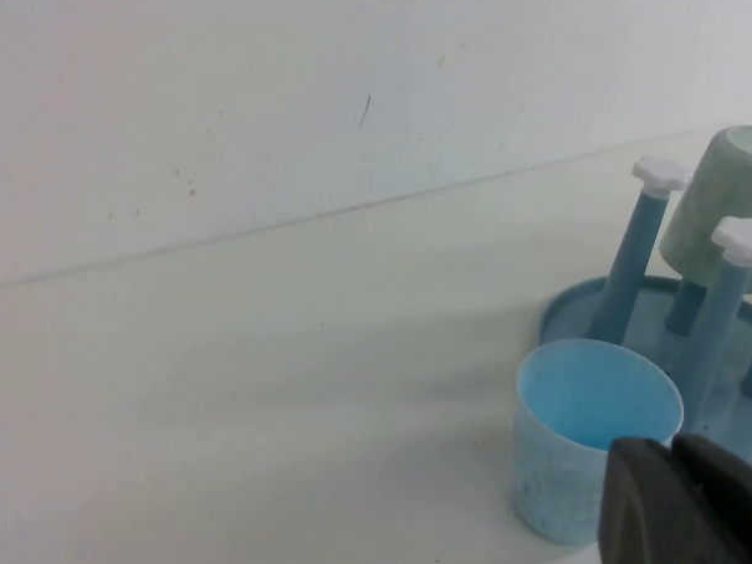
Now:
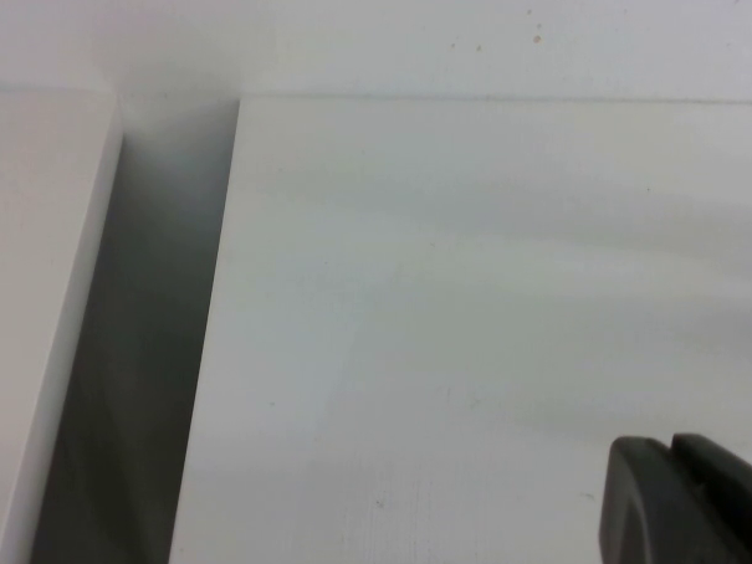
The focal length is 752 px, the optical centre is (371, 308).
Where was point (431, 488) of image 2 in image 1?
out of view
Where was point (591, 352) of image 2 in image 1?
[270, 522]
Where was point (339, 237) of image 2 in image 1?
[4, 475]
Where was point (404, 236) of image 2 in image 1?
[74, 450]
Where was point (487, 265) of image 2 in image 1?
[163, 457]
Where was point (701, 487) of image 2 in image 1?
on the gripper
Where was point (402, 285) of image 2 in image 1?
[79, 512]
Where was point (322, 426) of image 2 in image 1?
out of view
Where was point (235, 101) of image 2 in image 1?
out of view
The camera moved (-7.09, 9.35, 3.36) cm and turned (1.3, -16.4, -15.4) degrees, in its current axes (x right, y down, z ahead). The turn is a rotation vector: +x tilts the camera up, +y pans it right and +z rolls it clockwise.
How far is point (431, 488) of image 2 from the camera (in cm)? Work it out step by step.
Same point in image 1: out of view, so can't triangulate
Estimated depth ≈ 28.5 cm
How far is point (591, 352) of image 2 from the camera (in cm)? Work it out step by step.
Same point in image 1: (270, 522)
Lens distortion: small
With the camera's turn undone = (270, 522) rotated by (-1.3, 16.4, 15.4) degrees = (428, 533)
Shift in y = 533 − 352 = 181 px
Pixels from centre = 533 − 308 = 225 px
Depth = (focal length × move down − pixels from centre × move ahead) / shift = (752 × 9.35 − 225 × 3.36) / 181 = (7031.2 − 756) / 181 = 6275.2 / 181 = 34.7 cm
